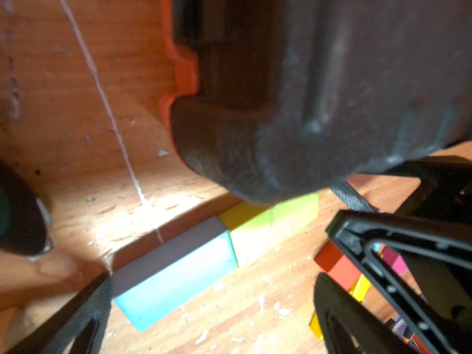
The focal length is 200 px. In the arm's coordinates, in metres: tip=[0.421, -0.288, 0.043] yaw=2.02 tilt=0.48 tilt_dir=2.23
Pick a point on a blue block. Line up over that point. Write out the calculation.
Blue block: pixel (157, 283)
Where the gripper would land: (205, 271)
Gap right in the image ≈ -0.024 m
Gap up in the image ≈ 0.005 m, after correcting for the viewing angle (in raw pixels, the point is below the landing spot)
Image right, in the arm's axes = (cos(yaw), sin(yaw)) = (cos(2.02), sin(2.02)) = (-0.434, 0.901)
Image up, in the arm's axes = (-sin(yaw), cos(yaw)) = (-0.901, -0.434)
Move = gap right × image right + gap up × image up = -0.024 × (-0.434, 0.901) + 0.005 × (-0.901, -0.434) = (0.006, -0.024) m
Target = tip + move = (0.421, -0.288) + (0.006, -0.024) = (0.427, -0.312) m
Distance to move = √(0.006² + (-0.024)²) = 0.025 m
Lined up before moving (within 0.02 m)? 0.025 ≥ 0.02, so no
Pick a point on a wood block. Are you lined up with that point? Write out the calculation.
Wood block: pixel (261, 226)
Where the gripper would land: (205, 271)
Gap right in the image ≈ 0.033 m
Gap up in the image ≈ 0.016 m
Image right, in the arm's axes = (cos(yaw), sin(yaw)) = (cos(2.02), sin(2.02)) = (-0.434, 0.901)
Image up, in the arm's axes = (-sin(yaw), cos(yaw)) = (-0.901, -0.434)
Move = gap right × image right + gap up × image up = 0.033 × (-0.434, 0.901) + 0.016 × (-0.901, -0.434) = (-0.029, 0.023) m
Target = tip + move = (0.421, -0.288) + (-0.029, 0.023) = (0.392, -0.265) m
Distance to move = √((-0.029)² + 0.023²) = 0.037 m
Lined up (within 0.02 m)? 0.037 ≥ 0.02, so no
